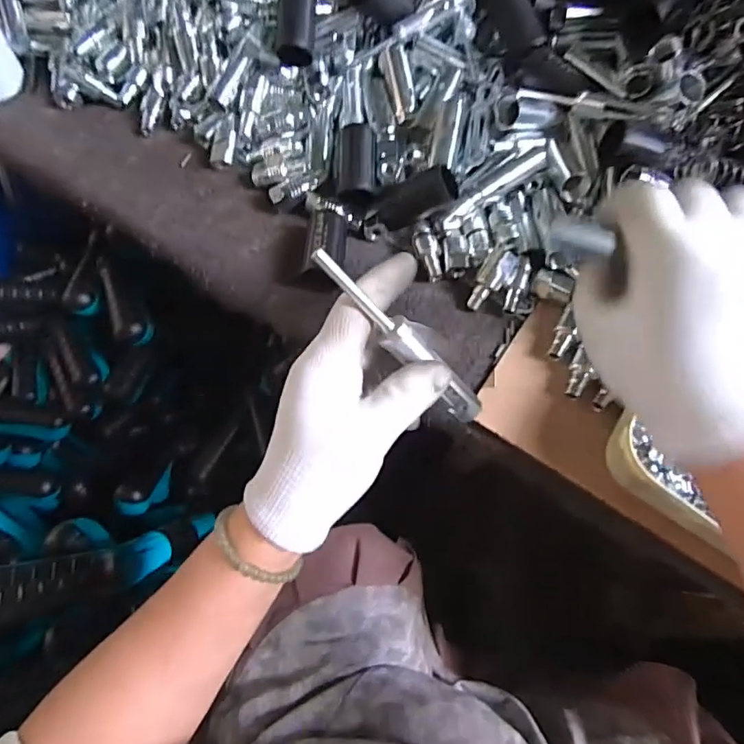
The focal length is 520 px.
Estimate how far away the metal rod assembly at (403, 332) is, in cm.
27.8
